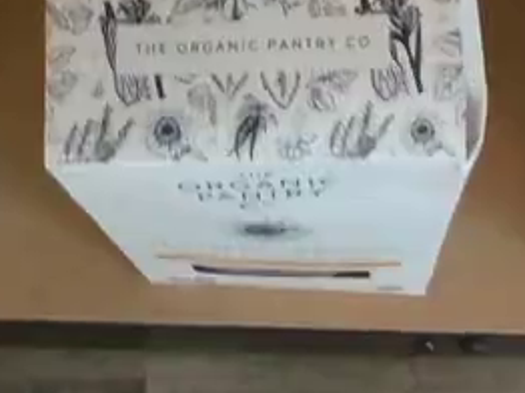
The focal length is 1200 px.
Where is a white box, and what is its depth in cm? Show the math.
Pixel: (265, 119)
Endpoints: (46, 117), (483, 124)
Apparent size = √((483 - 46)² + (124 - 117)²) = 437 px
Actual size ≈ 12.3 cm
Distance = focal length · actual size / apparent size = 1200 · 12.3 / 437 = 33.8 cm
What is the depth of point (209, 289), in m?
0.517
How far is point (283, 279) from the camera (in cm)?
49.4
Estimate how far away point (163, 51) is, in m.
0.339
